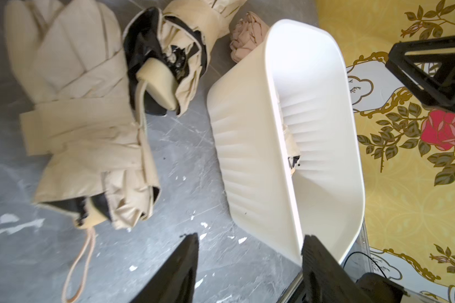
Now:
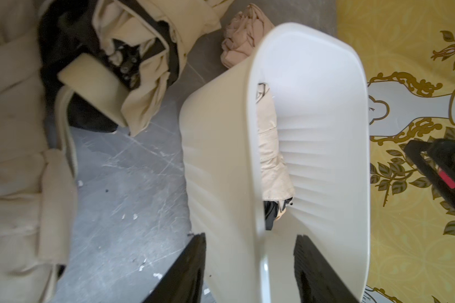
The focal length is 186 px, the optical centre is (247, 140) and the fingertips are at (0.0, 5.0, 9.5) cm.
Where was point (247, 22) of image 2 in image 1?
[248, 25]
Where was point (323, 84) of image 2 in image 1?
[311, 63]
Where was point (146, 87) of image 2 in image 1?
[190, 76]
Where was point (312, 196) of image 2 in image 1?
[314, 155]
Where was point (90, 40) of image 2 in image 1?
[157, 47]
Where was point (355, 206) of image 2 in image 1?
[348, 154]
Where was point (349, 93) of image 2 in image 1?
[331, 67]
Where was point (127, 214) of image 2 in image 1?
[179, 176]
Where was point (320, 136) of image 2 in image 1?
[315, 105]
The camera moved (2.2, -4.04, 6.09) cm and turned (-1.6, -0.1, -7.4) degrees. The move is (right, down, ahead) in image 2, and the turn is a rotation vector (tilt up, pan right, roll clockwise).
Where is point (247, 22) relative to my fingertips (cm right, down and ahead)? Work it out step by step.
Same point in image 1: (248, 25)
Lens distortion: small, but non-square pixels can throw off triangulation
Depth by eye ≈ 20.5 cm
Right of the camera ≈ 0.0 cm
Down from the camera ≈ -12.2 cm
Offset = (right, down, depth) − fingertips = (0.0, -12.2, 20.5) − (0.0, 5.0, 9.5) = (0.0, -17.2, 11.0) cm
Would the fingertips close on that exact spot? no
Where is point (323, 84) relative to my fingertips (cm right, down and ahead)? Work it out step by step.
Same point in image 1: (311, 63)
Lens distortion: small, but non-square pixels can throw off triangulation
Depth by eye ≈ 19.9 cm
Right of the camera ≈ 8.1 cm
Down from the camera ≈ -5.6 cm
Offset = (right, down, depth) − fingertips = (8.1, -5.6, 19.9) − (0.0, 5.0, 9.5) = (8.1, -10.6, 10.4) cm
Would the fingertips close on that exact spot? no
